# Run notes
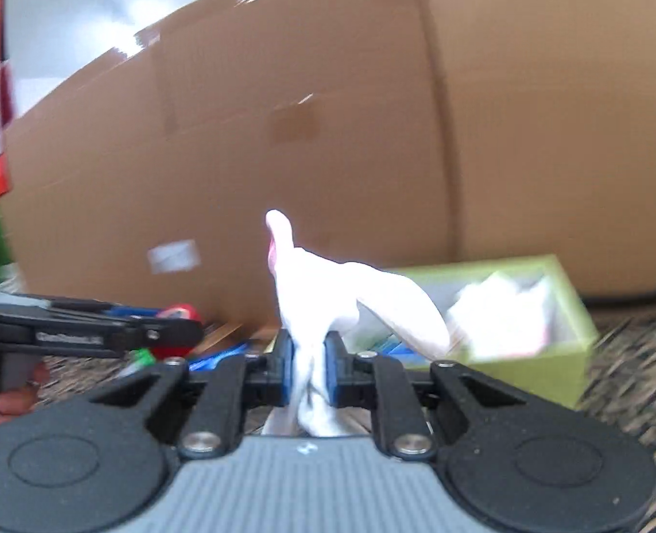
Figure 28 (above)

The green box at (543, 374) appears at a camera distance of 9 inches.
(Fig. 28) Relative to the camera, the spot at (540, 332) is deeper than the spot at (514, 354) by 2 inches.
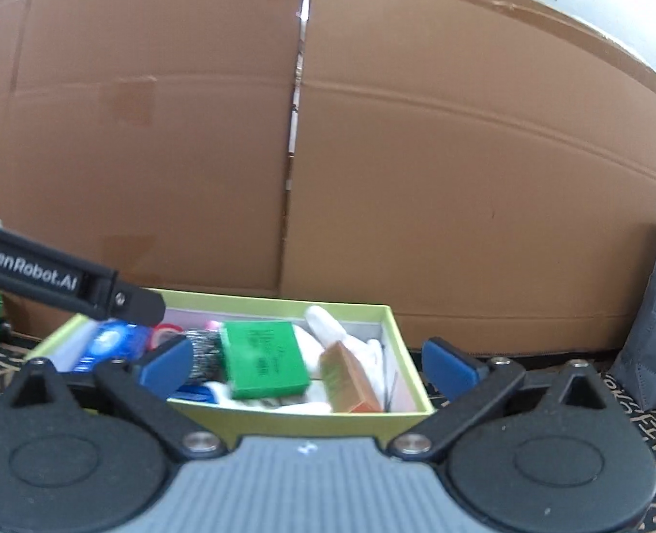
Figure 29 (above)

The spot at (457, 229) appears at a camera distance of 13 inches.
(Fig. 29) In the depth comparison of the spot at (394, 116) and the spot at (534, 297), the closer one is the spot at (394, 116).
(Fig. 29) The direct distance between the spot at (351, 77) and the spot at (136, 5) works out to 9 inches.
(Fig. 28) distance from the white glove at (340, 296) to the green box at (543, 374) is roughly 8 inches
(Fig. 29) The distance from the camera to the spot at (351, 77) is 11 inches.
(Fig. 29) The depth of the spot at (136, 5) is 10 inches.
